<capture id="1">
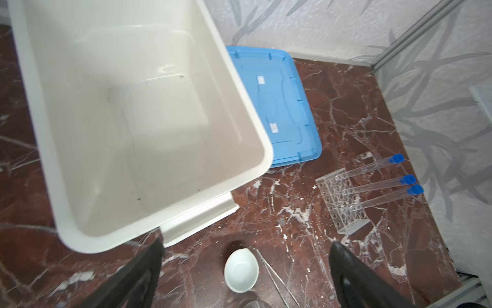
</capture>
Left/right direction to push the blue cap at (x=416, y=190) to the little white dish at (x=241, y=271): left.
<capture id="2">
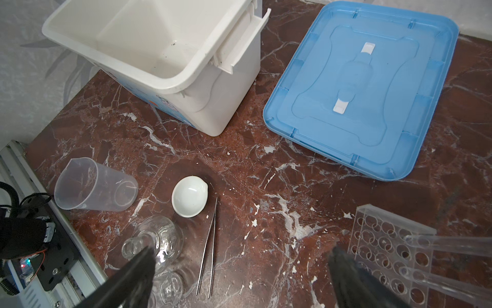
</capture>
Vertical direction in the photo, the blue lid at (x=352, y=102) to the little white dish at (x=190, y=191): down.
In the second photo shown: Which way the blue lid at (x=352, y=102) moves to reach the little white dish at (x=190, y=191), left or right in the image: left.
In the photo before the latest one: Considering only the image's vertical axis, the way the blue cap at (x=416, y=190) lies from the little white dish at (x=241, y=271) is up.
